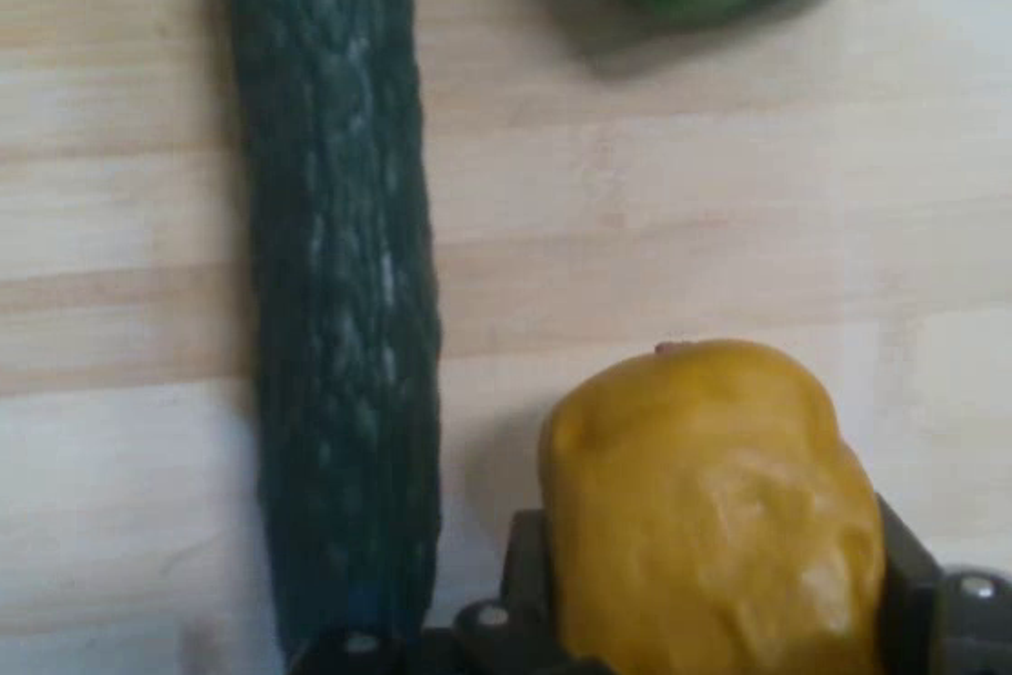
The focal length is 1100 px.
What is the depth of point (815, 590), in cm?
14.6
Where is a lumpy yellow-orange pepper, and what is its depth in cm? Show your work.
Pixel: (715, 526)
Edges: (554, 551), (879, 524)
Apparent size = sqrt((879 - 554)**2 + (551 - 524)**2) = 326 px
Physical size ~ 4.5 cm
Distance = focal length * physical size / apparent size = 1100 * 4.5 / 326 = 15.2 cm
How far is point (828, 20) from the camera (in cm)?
24.2
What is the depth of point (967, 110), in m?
0.244
